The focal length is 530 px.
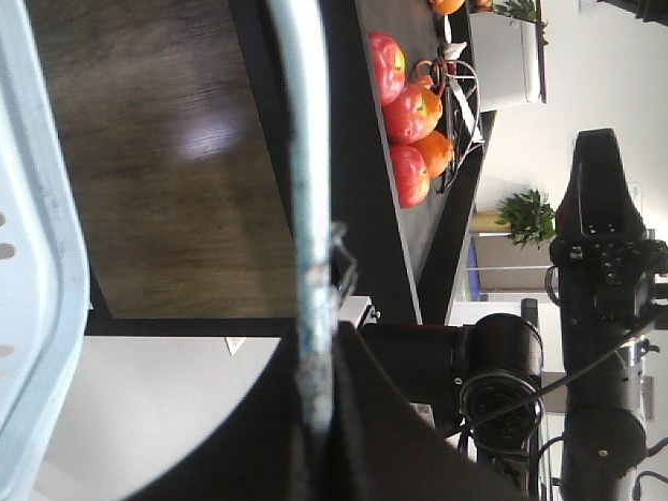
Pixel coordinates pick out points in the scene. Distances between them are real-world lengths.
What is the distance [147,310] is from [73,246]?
82.0 centimetres

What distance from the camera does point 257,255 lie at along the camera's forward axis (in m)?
0.871

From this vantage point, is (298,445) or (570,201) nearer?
(298,445)

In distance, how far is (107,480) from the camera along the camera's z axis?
1.274 metres

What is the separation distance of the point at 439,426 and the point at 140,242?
0.675 meters

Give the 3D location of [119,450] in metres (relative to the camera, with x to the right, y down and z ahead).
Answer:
(-0.524, 0.488, 1.314)

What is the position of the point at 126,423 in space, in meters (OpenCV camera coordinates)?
(-0.517, 0.430, 1.333)

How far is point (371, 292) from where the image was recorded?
2.463 ft

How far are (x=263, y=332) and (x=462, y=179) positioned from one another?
0.983m

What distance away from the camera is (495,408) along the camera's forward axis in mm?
417

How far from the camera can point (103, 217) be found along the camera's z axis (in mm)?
944

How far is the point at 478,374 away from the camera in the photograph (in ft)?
1.385

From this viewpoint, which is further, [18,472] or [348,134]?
[348,134]

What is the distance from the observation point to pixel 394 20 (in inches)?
42.76

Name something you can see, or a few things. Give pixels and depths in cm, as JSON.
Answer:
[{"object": "handle", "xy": [306, 207], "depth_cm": 8.3}]

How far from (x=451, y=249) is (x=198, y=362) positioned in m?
0.853

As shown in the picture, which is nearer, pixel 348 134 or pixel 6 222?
pixel 6 222

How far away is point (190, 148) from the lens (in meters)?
0.812
